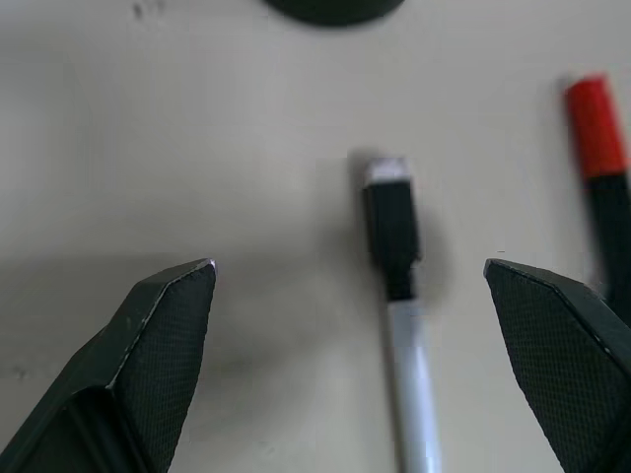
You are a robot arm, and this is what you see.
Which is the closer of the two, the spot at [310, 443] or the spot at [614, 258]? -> spot at [310, 443]
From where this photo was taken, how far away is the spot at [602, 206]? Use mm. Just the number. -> 126
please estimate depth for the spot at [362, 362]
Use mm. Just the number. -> 111
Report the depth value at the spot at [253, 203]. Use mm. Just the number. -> 112
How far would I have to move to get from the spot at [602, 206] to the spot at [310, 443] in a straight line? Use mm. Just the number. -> 119
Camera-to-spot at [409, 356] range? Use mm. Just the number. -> 112
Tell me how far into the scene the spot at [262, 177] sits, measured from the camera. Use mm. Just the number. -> 114
